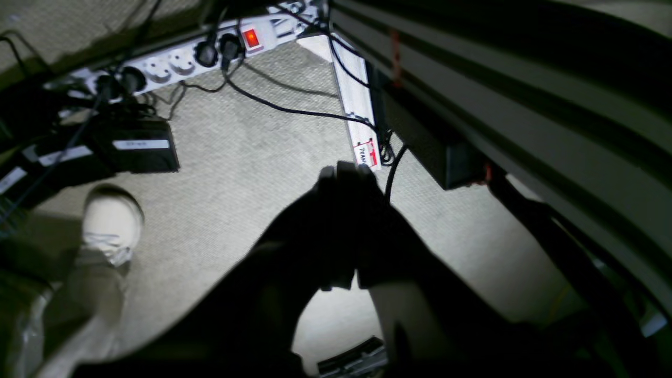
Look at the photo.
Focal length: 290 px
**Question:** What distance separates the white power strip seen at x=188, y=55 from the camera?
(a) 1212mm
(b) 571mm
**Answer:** (b) 571mm

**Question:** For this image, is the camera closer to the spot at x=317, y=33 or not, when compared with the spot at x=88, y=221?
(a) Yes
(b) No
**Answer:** (a) Yes

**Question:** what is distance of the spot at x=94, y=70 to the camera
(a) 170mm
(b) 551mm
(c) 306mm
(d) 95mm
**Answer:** (b) 551mm

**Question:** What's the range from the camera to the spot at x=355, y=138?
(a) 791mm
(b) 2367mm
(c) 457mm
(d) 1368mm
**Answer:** (a) 791mm

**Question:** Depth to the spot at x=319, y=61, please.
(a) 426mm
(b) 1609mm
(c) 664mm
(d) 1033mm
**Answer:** (c) 664mm

